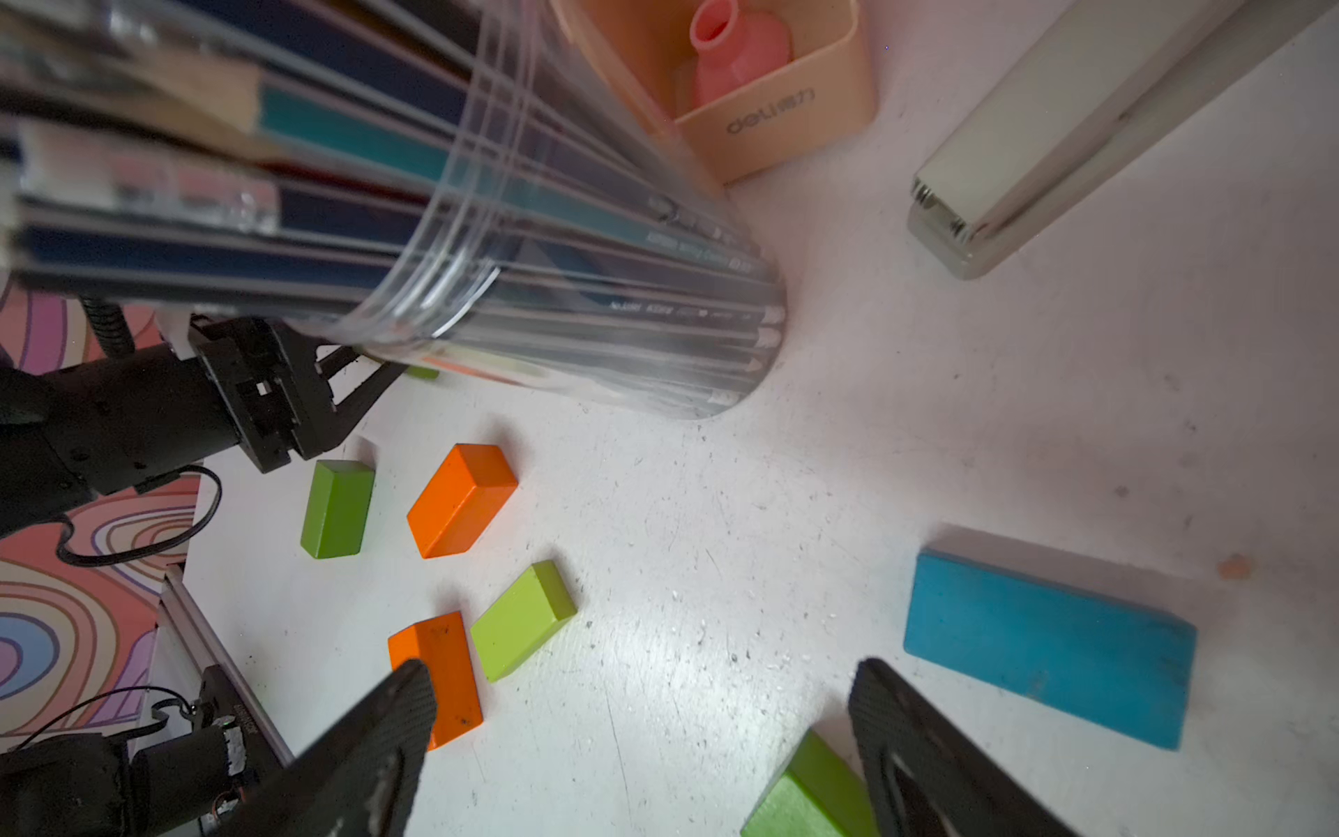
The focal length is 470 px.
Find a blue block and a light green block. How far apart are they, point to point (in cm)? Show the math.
Blue block: at (1095, 655), depth ~ 12.5 cm
Light green block: at (527, 614), depth ~ 23.5 cm
Offset across the image ~ 18.3 cm
Depth offset = 23.5 - 12.5 = 11.0 cm
Total distance = sqrt(offset across the image**2 + depth offset**2) = sqrt(18.3**2 + 11.0**2) = 21.4 cm
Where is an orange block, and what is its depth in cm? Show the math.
Position in the image: (471, 483)
Edge pixels: (430, 479), (488, 523)
Apparent size = sqrt((488 - 430)**2 + (523 - 479)**2) = 73 px
Real size ~ 3.9 cm
Distance = focal length * real size / apparent size = 470 * 3.9 / 73 = 25.1 cm
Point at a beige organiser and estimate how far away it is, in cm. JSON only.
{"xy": [811, 102], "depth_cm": 16.3}
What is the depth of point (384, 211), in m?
0.07
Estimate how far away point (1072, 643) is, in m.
0.13
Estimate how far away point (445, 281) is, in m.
0.08
